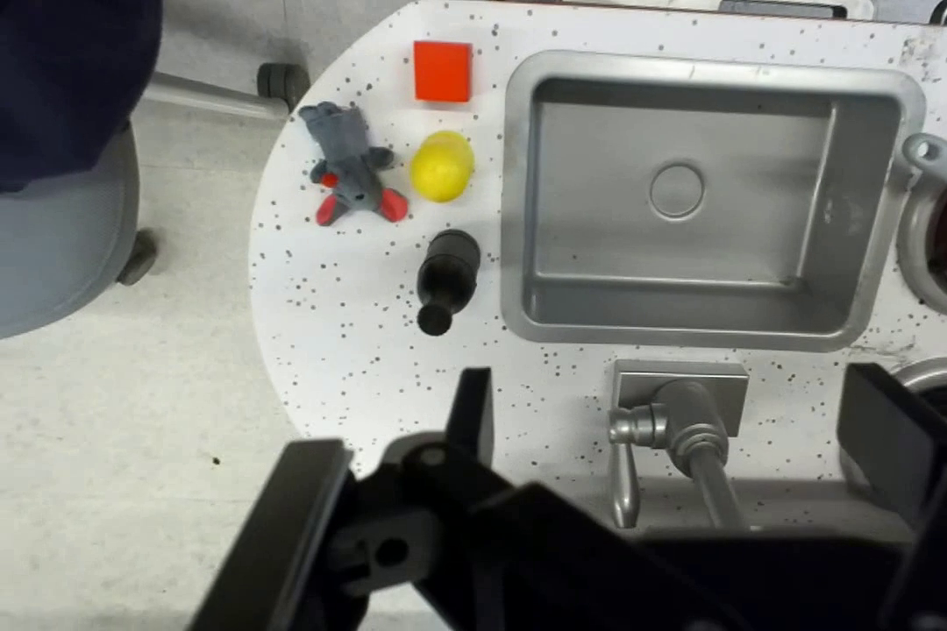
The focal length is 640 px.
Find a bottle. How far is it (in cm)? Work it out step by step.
Pixel: (450, 279)
Opposite edges: (417, 278), (475, 287)
Size in pixels = sqrt((475 - 417)^2 + (287 - 278)^2) = 59 px
True size: about 3.1 cm
Distance from the camera = focal length * true size / size in pixels = 640 * 3.1 / 59 = 33.6 cm
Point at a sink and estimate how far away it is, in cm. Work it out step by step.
Pixel: (516, 201)
Opposite edges: (501, 194), (893, 212)
Size in pixels = sqrt((893 - 501)^2 + (212 - 194)^2) = 392 px
True size: about 24.9 cm
Distance from the camera = focal length * true size / size in pixels = 640 * 24.9 / 392 = 40.7 cm
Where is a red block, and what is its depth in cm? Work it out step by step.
Pixel: (441, 70)
Opposite edges: (442, 42), (442, 102)
Size in pixels = 102 - 42 = 60 px
True size: about 3.0 cm
Distance from the camera = focal length * true size / size in pixels = 640 * 3.0 / 60 = 32.0 cm
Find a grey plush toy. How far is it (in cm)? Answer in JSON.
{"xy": [346, 157], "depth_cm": 35.8}
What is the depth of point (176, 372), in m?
1.017
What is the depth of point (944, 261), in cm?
40.9
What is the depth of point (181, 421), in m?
1.050
